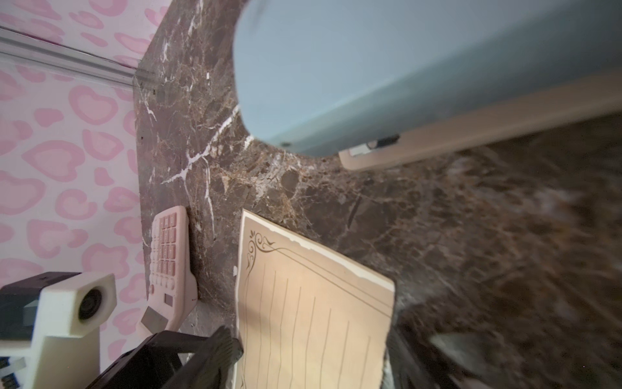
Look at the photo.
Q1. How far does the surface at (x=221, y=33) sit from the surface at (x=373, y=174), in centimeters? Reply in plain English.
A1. The straight-line distance between the surface at (x=373, y=174) and the surface at (x=221, y=33) is 18.5 cm.

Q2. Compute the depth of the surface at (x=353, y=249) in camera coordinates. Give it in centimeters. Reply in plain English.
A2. The depth at the surface at (x=353, y=249) is 11.1 cm.

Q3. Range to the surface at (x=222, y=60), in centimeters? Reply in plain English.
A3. The surface at (x=222, y=60) has a depth from the camera of 19.1 cm.

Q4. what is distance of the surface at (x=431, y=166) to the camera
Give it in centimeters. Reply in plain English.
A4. As far as I can tell, the surface at (x=431, y=166) is 8.6 cm from the camera.

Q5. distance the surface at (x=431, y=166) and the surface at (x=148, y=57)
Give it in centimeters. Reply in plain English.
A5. Straight-line distance, the surface at (x=431, y=166) to the surface at (x=148, y=57): 44.5 cm.

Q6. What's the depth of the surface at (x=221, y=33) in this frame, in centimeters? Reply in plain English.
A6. Measured from the camera, the surface at (x=221, y=33) is 19.0 cm away.

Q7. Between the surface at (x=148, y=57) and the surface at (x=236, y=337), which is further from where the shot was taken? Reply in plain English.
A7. Of the surface at (x=236, y=337) and the surface at (x=148, y=57), the more remote from the camera is the surface at (x=148, y=57).

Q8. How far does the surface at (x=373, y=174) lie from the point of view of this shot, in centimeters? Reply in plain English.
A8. As far as I can tell, the surface at (x=373, y=174) is 10.2 cm from the camera.

